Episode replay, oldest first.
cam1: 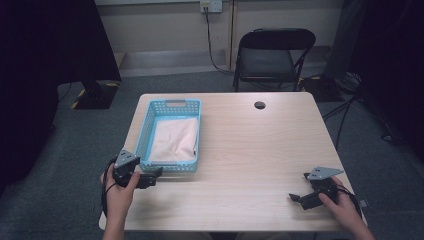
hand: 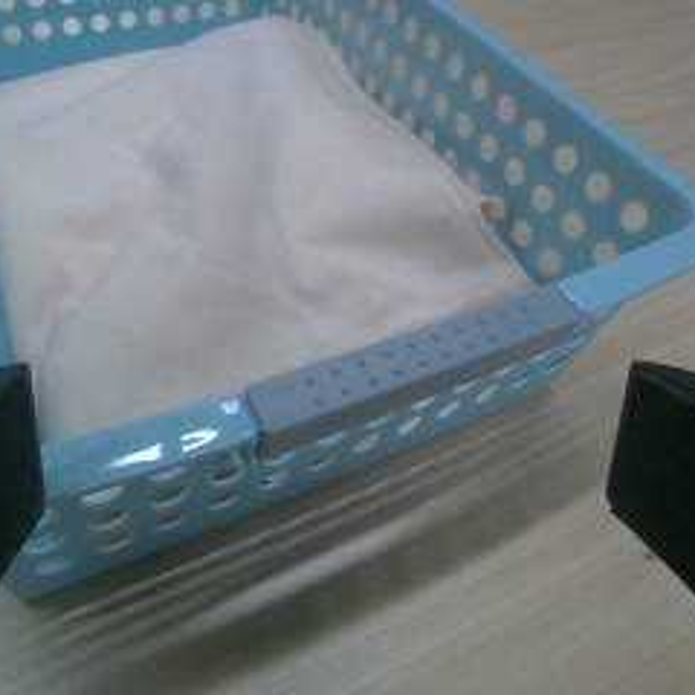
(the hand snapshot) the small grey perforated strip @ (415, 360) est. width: 0.015 metres
